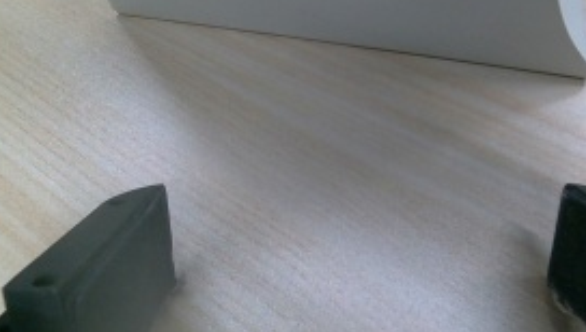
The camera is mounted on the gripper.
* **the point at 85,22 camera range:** 146 millimetres
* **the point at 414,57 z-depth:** 133 millimetres
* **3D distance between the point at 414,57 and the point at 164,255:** 87 millimetres
